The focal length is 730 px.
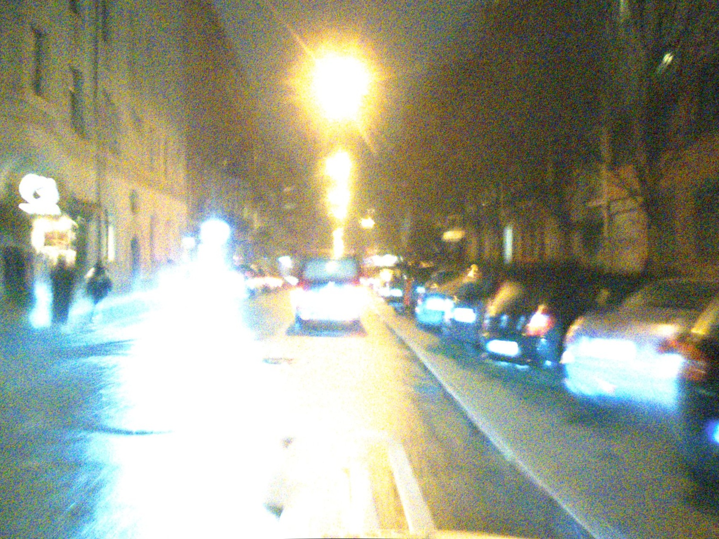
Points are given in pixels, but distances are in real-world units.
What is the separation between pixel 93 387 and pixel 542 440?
5.69 metres

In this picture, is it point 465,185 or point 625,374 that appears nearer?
point 625,374

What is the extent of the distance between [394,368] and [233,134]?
45.7 meters

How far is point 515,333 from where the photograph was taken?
9508 mm

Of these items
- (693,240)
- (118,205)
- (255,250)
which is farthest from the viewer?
(255,250)

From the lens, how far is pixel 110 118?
2668 cm

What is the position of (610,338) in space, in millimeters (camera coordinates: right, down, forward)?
(2454, 648, 7156)

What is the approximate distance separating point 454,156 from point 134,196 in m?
14.8

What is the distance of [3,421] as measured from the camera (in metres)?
7.31

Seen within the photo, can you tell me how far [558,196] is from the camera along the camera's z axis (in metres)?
26.1

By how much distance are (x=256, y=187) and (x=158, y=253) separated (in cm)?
3214

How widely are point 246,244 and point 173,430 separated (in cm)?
5475

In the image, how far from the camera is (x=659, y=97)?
62.2 ft

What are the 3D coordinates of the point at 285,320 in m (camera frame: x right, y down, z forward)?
(-1.93, 1.26, 18.82)

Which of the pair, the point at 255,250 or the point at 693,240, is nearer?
the point at 693,240

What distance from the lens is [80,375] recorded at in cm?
1008

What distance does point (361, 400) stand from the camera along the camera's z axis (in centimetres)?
890

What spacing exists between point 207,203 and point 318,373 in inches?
1320

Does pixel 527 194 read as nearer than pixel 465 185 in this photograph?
Yes

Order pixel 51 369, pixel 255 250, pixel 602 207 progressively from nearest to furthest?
pixel 51 369
pixel 602 207
pixel 255 250

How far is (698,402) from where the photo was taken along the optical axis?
15.0ft

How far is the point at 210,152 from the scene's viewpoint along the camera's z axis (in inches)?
1832

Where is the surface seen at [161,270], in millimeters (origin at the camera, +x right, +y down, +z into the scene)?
(-9163, 24, 33300)
